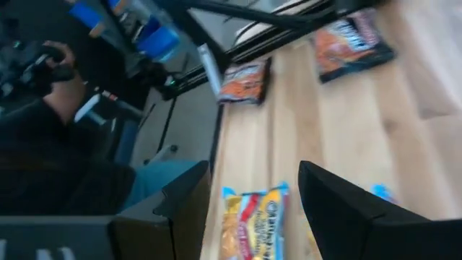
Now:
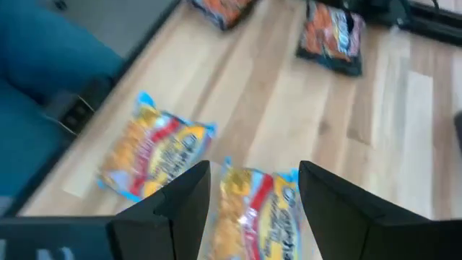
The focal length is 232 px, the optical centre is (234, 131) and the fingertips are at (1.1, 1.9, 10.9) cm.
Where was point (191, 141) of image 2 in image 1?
[272, 206]
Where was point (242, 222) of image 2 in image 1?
out of view
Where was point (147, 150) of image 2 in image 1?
[242, 230]
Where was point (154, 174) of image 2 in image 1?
[256, 248]
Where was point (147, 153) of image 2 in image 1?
[244, 233]
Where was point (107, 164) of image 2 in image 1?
[222, 255]
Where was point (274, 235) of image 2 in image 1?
out of view
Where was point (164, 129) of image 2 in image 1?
[248, 207]
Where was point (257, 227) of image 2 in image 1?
out of view
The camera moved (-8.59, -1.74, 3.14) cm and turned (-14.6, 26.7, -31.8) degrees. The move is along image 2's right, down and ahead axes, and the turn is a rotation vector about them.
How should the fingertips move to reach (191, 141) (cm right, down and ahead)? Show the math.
Same point in image 1: (272, 206)
Lens distortion: small
With the camera's turn undone = (272, 206) rotated by (14.6, -26.7, 31.8) degrees = (137, 128)
Shift in x = 137 - 191 = -54 px
Pixels from centre = 137 - 234 = -97 px
Depth = (focal length * move right - pixels from centre * move ahead) / shift = (232 * (-8.59) - (-97) * 3.14) / (-54) = (-1992.88 - (-304.58)) / (-54) = -1688.3 / (-54) = 31.3 cm
Right of the camera = (x - centre x) * depth / focal length = (191 - 234) * 31.3 / 232 = -5.8 cm
Down from the camera = (y - centre y) * depth / focal length = (141 - 131) * 31.3 / 232 = 1.3 cm
From the fingertips = (right, down, depth) - fingertips = (-5.8, 1.3, 31.3) - (1.1, 1.9, 10.9) = (-6.9, -0.6, 20.4) cm
Between the fingers? no
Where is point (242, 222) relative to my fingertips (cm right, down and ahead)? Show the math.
Same point in image 1: out of view, so can't triangulate
Depth by eye: about 25.0 cm
Right of the camera = (x - centre x) * depth / focal length = (242 - 234) * 25.0 / 232 = 0.9 cm
Down from the camera = (y - centre y) * depth / focal length = (222 - 131) * 25.0 / 232 = 9.8 cm
From the fingertips = (right, down, depth) - fingertips = (0.9, 9.8, 25.0) - (1.1, 1.9, 10.9) = (-0.2, 7.9, 14.1) cm
Between the fingers? no
